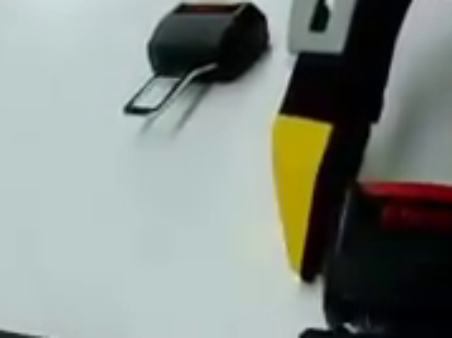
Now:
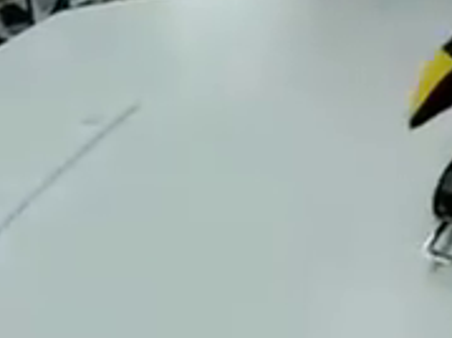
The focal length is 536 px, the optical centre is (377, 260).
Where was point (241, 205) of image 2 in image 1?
out of view
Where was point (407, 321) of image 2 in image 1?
[105, 189]
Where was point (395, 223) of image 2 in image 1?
[117, 93]
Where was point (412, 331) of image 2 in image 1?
[108, 198]
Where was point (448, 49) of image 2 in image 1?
moved
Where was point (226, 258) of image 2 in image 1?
out of view
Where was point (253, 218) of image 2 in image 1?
out of view
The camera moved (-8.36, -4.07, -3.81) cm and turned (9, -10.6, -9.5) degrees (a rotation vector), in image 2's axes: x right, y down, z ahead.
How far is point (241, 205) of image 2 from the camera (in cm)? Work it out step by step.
In image 1: out of view, so can't triangulate
Depth ≈ 32.9 cm
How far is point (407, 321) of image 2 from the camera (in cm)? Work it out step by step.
In image 1: (105, 189)
Lens distortion: too large to triangulate
Depth ≈ 25.5 cm
